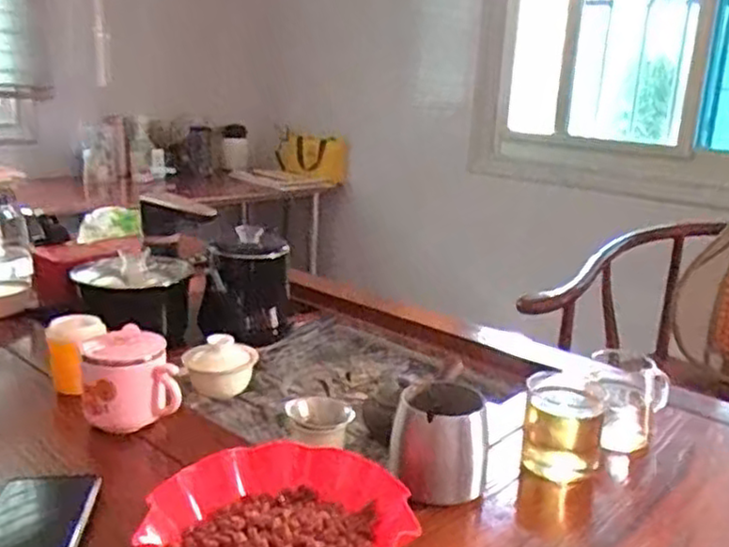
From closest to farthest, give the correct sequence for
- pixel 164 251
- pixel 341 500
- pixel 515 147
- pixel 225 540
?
pixel 225 540 < pixel 341 500 < pixel 164 251 < pixel 515 147

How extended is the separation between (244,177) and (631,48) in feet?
4.665

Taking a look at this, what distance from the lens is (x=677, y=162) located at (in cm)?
195.6

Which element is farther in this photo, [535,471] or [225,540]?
[535,471]

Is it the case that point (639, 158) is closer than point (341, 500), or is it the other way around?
point (341, 500)

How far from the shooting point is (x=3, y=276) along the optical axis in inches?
42.46

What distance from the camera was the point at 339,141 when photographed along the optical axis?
2.577 metres

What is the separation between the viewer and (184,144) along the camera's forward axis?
8.364 ft

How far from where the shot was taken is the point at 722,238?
1.571 meters

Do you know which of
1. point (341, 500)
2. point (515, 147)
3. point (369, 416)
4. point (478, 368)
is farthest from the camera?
point (515, 147)

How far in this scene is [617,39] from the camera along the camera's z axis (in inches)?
84.35

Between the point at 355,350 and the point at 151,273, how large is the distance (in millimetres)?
312

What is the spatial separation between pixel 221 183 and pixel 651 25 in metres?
1.570

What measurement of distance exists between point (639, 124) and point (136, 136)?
1.682m

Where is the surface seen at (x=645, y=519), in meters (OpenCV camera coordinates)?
(0.244, 0.213, 0.601)

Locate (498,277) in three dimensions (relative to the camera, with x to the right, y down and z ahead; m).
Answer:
(0.494, 0.016, 2.593)

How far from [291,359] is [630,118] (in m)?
1.736

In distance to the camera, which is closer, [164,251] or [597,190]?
[164,251]

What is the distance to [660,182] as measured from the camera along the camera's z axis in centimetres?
200.6

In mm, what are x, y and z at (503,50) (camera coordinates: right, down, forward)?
(434, -699, 2199)

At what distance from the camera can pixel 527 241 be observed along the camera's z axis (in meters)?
2.452

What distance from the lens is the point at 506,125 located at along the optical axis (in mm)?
2225

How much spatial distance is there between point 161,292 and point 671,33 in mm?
1734
